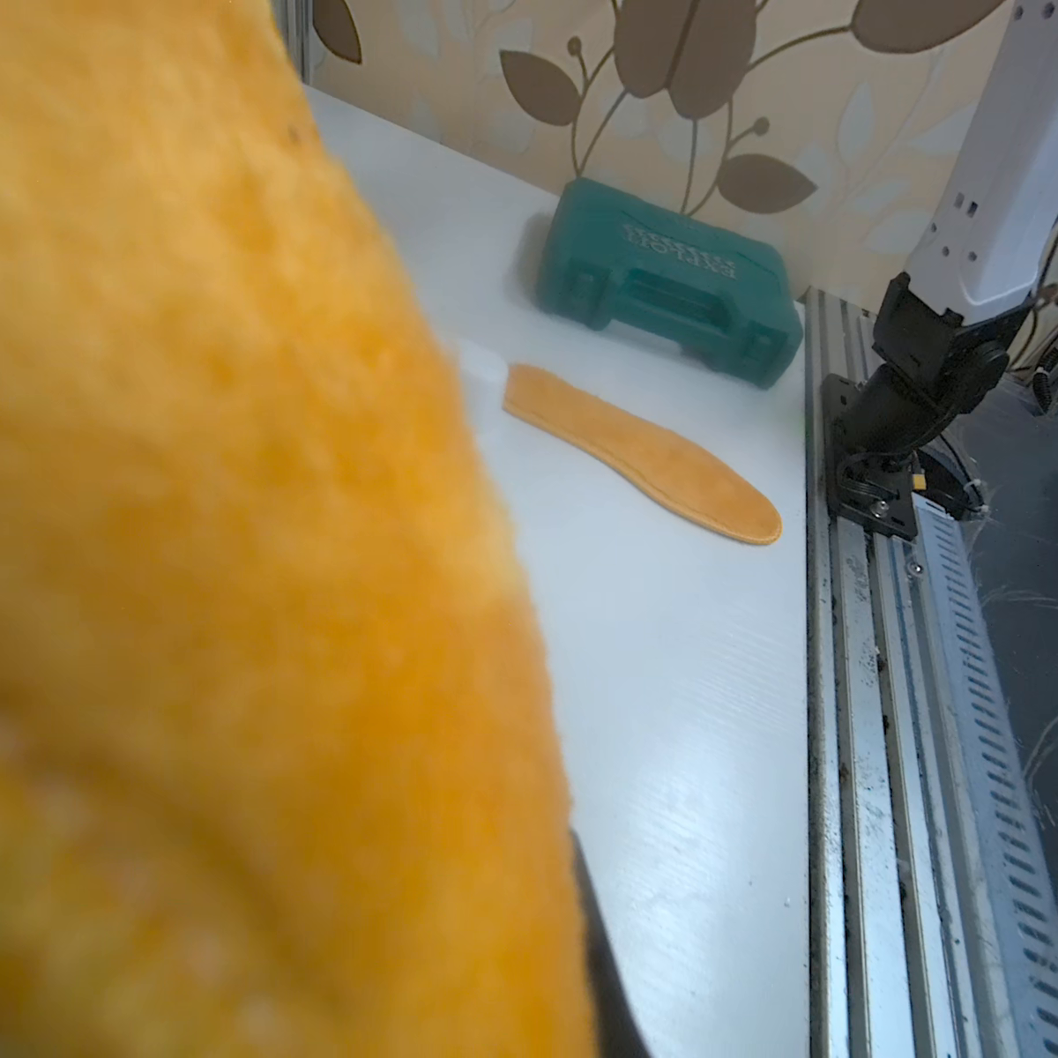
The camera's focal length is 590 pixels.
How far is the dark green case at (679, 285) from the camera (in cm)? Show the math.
Actual size ≈ 23.6 cm
Edge pixels: (548, 238), (801, 330)
Apparent size = sqrt((801 - 548)^2 + (330 - 238)^2) = 269 px
Depth = focal length * actual size / apparent size = 590 * 23.6 / 269 = 51.8 cm
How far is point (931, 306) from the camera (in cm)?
40.8
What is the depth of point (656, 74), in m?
0.667
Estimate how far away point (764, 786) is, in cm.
30.5
